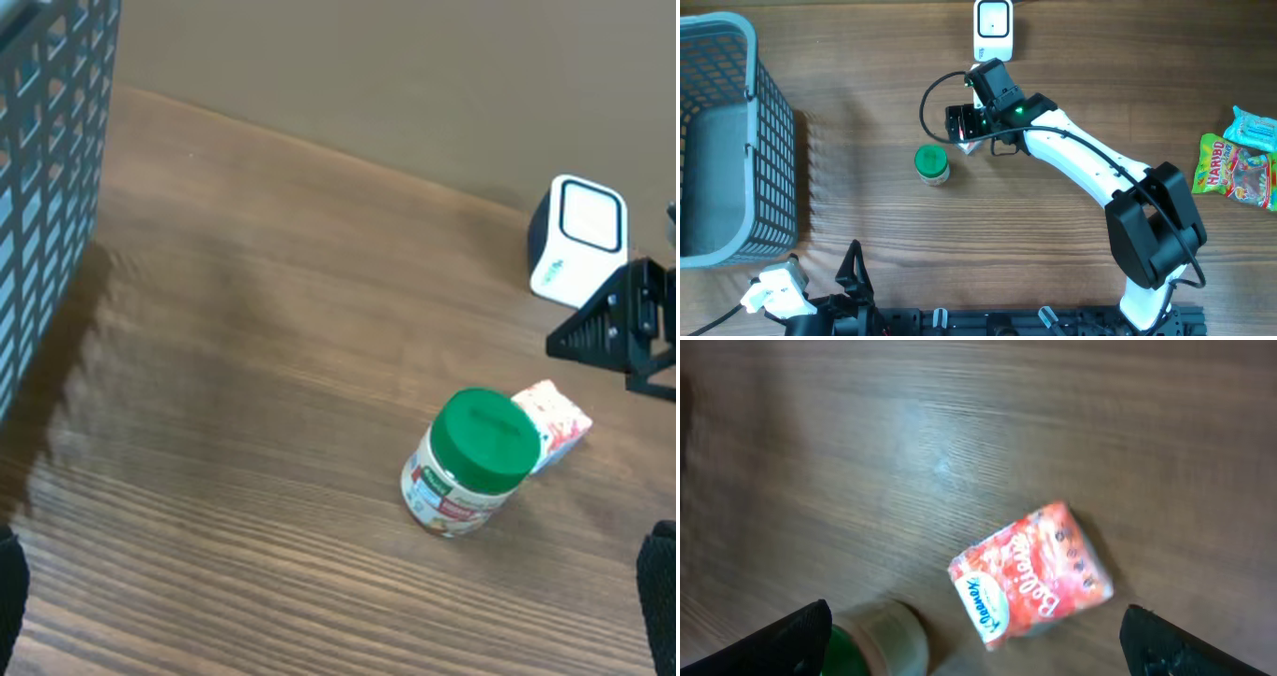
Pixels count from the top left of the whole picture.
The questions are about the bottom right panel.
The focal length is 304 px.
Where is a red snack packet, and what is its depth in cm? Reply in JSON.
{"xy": [1031, 572], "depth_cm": 15.1}
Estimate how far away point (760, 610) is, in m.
0.254
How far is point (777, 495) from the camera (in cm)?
25.6
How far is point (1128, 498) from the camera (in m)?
0.166
